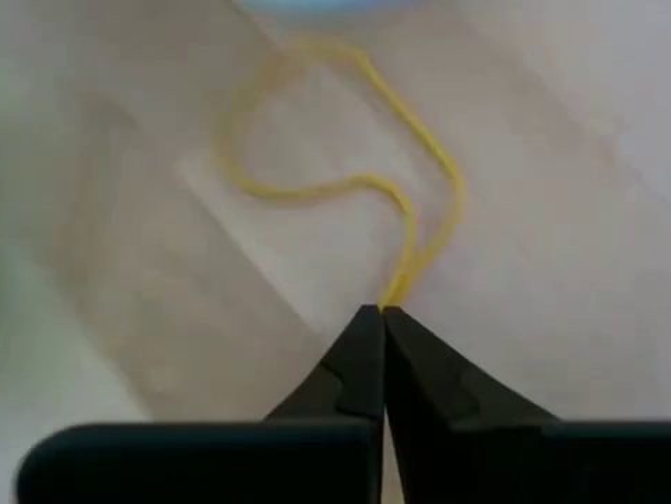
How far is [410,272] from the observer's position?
0.398 feet

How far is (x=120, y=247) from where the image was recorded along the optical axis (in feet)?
0.428

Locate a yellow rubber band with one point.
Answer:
[358,182]

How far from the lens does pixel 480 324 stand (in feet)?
0.386

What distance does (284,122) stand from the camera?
5.18 inches

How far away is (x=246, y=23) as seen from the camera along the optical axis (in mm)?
138

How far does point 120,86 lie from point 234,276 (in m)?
0.069

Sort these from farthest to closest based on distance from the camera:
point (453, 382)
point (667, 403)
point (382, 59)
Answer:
1. point (382, 59)
2. point (667, 403)
3. point (453, 382)

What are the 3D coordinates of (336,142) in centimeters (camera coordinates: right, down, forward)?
(0.0, -3.1, 12.9)

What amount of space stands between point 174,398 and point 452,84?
116 mm

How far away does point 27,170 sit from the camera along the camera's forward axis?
0.137m

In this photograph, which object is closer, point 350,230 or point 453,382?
point 453,382

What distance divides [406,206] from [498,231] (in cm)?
2.5

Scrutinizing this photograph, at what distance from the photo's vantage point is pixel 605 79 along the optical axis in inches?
4.89

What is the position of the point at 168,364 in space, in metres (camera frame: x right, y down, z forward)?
(-0.045, 0.030, 0.124)

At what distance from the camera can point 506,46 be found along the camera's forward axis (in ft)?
0.422

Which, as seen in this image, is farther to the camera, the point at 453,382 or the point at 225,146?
the point at 225,146

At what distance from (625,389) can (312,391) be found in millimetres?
90
